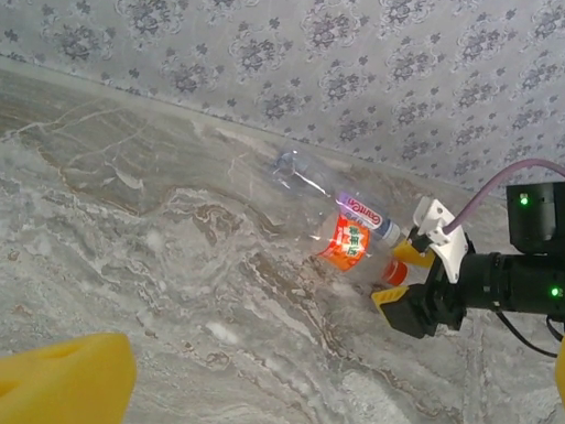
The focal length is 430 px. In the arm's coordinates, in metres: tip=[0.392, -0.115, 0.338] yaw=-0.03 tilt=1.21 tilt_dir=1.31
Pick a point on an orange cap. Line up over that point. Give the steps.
Orange cap: at (394, 274)
Where the gripper would land: below the picture
Gap right in the picture ≈ 0.244 m
Gap up in the picture ≈ 0.229 m
Picture right, in the arm's axes = (cos(yaw), sin(yaw)) = (cos(-0.03), sin(-0.03)) = (1.000, -0.030)
Picture up, in the arm's axes = (-sin(yaw), cos(yaw)) = (0.030, 1.000)
Move = gap right * picture right + gap up * picture up = 0.244 * (1.000, -0.030) + 0.229 * (0.030, 1.000) = (0.251, 0.222) m
New position = tip + move = (0.392, -0.115) + (0.251, 0.222) = (0.643, 0.107) m
Length of the move = sqrt(0.251^2 + 0.222^2) = 0.335 m
Lined up to begin with (within 0.02 m)? 0.335 >= 0.02, so no
